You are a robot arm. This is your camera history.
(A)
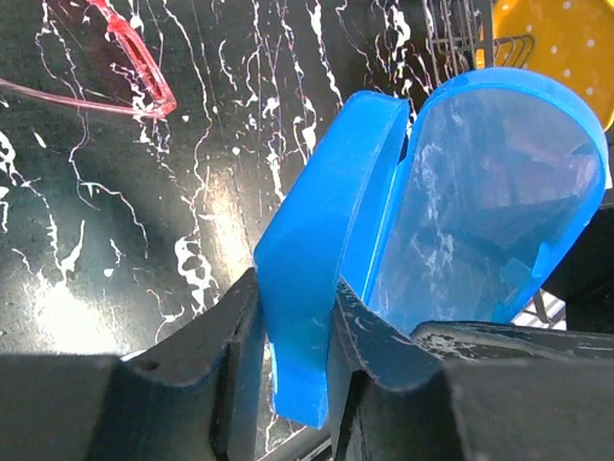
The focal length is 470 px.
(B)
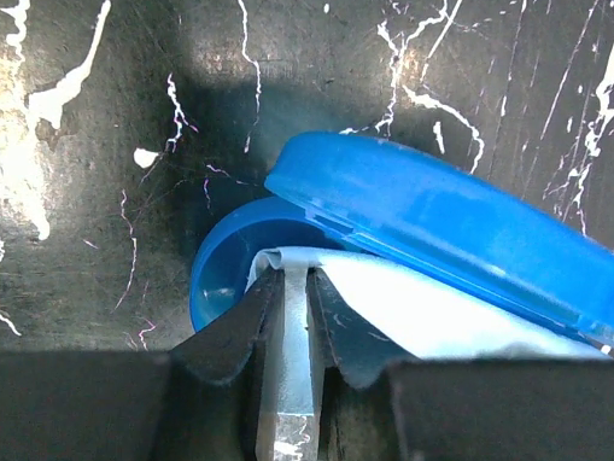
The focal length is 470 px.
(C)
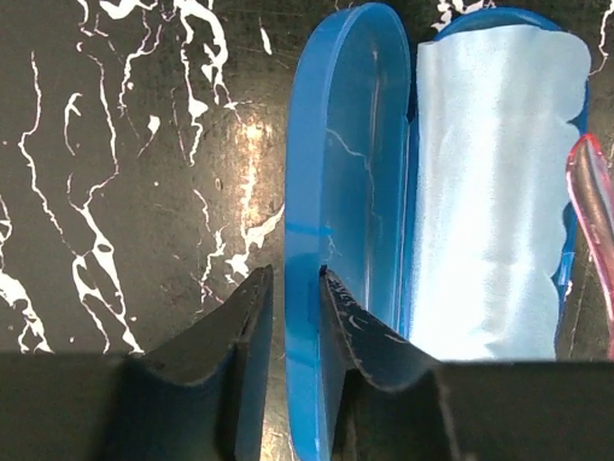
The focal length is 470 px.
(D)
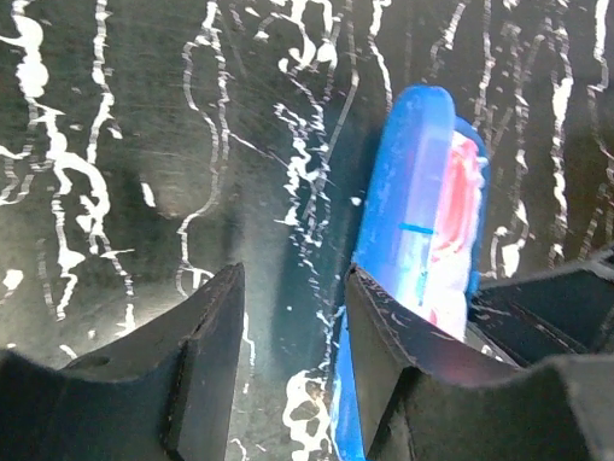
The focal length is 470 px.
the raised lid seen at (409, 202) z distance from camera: 18.5 cm
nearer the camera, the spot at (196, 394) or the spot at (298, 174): the spot at (196, 394)
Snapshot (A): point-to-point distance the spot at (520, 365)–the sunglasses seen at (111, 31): 34.9 cm
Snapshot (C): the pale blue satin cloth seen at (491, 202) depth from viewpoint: 15.7 cm
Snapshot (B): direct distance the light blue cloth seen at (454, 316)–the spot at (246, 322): 7.9 cm
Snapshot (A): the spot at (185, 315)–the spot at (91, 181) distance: 11.9 cm
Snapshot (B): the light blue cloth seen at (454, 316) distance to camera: 15.1 cm
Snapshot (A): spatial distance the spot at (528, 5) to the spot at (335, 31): 22.9 cm
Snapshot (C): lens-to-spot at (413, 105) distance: 17.2 cm
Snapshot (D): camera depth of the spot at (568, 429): 3.4 cm
